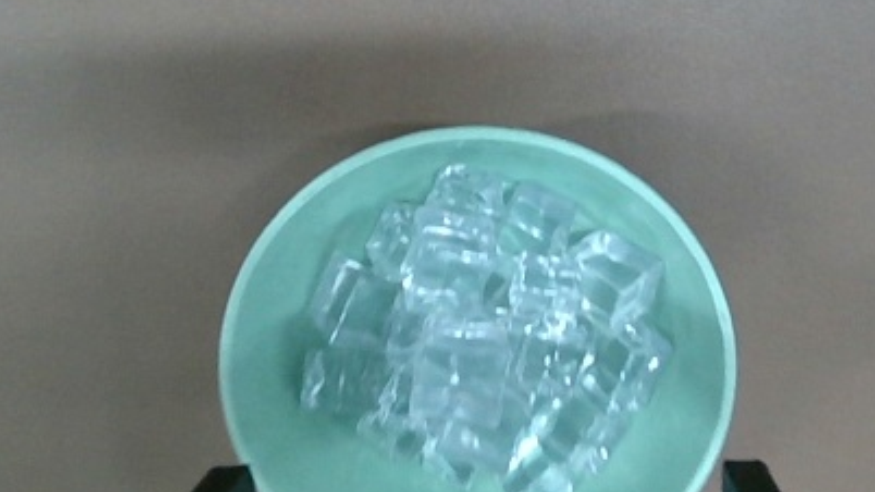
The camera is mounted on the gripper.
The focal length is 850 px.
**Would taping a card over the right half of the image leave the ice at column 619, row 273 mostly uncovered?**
No

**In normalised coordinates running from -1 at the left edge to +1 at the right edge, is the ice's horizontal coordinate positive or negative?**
Positive

